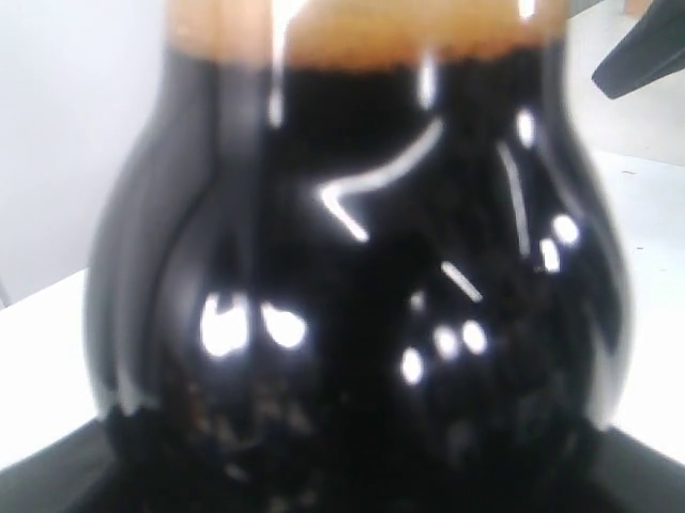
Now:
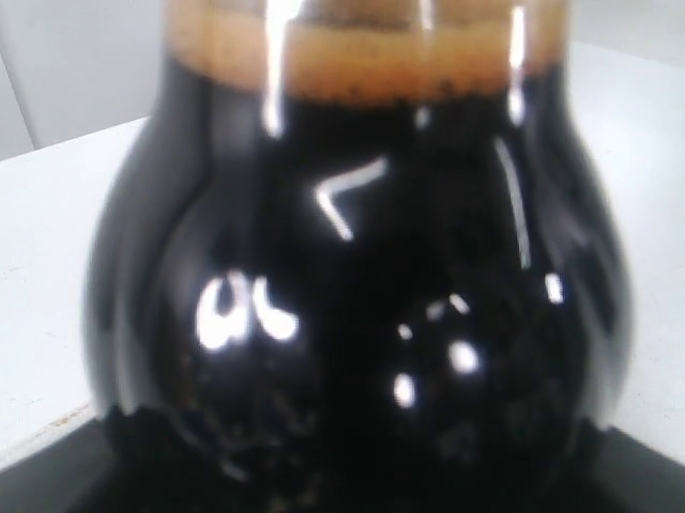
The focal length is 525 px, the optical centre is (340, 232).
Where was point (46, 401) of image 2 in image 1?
out of view
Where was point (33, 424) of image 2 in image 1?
out of view
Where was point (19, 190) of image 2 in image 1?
out of view
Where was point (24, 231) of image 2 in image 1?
out of view
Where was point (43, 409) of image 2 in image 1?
out of view
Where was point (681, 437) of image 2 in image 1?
out of view
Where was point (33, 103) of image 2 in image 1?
out of view
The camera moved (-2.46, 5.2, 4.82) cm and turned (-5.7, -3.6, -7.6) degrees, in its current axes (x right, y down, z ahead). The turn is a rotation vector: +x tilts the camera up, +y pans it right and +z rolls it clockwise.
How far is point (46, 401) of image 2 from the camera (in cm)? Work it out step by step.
Match in image 1: out of view, so can't triangulate
Estimated depth ≈ 24.7 cm
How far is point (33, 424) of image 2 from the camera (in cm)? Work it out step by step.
Match in image 1: out of view, so can't triangulate
Estimated depth ≈ 23.3 cm
